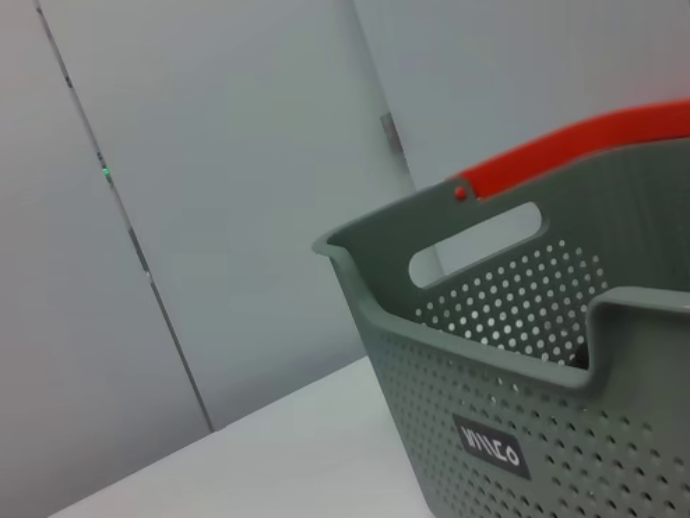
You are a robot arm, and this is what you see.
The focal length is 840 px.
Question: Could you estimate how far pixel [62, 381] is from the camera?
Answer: 847 mm

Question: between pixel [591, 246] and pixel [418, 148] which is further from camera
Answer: pixel [418, 148]

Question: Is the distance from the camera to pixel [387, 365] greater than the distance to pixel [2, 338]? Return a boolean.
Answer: false

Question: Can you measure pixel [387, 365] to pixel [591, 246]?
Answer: 212 mm

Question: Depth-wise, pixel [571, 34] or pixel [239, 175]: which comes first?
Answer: pixel [571, 34]

